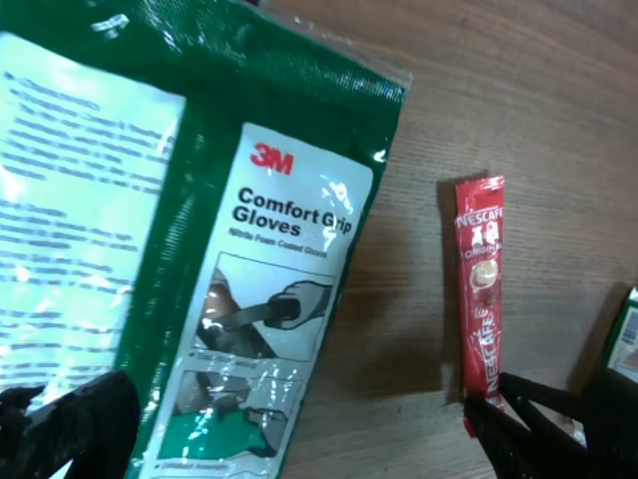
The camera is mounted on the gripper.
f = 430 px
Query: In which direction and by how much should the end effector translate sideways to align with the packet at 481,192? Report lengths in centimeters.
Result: 6.1 cm right to line up with the packet at 481,192.
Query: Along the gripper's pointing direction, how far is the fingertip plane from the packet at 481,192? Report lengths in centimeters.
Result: 13.8 cm ahead.
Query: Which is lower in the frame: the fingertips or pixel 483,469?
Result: In the frame, pixel 483,469 appears lower than the fingertips.
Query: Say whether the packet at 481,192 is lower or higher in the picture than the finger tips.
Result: In the picture, the packet at 481,192 appears higher than the finger tips.
